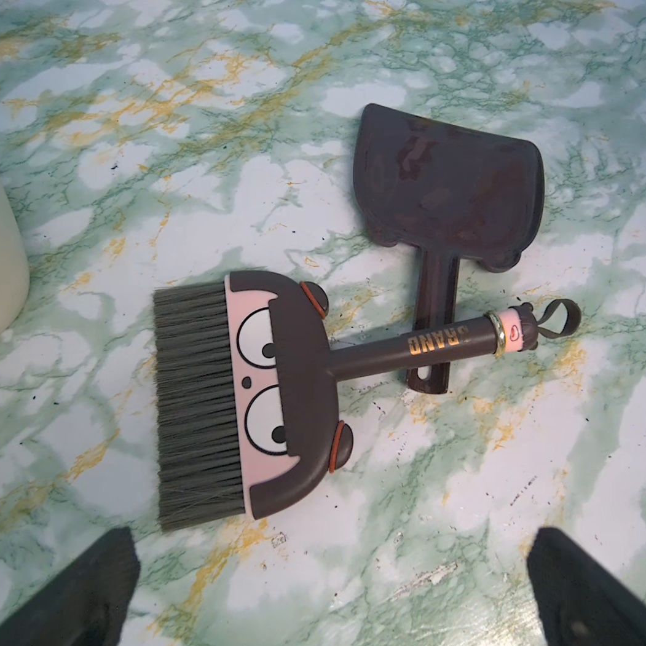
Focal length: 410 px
the glossy dark brown dustpan near (447, 184) horizontal side vs hand = Right.
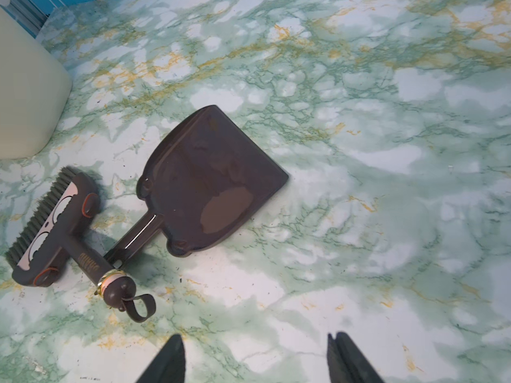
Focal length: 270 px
the dark hand brush near (48, 242) horizontal side vs hand = Left.
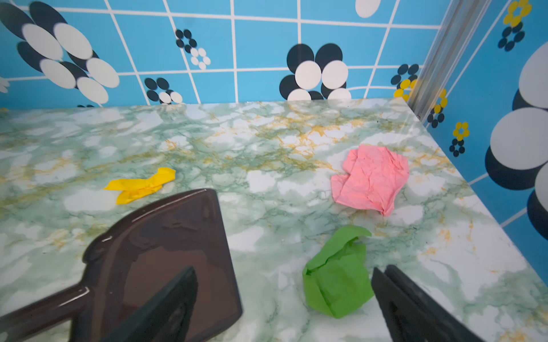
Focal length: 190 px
the dark dustpan near (168, 239) horizontal side vs hand = Left.
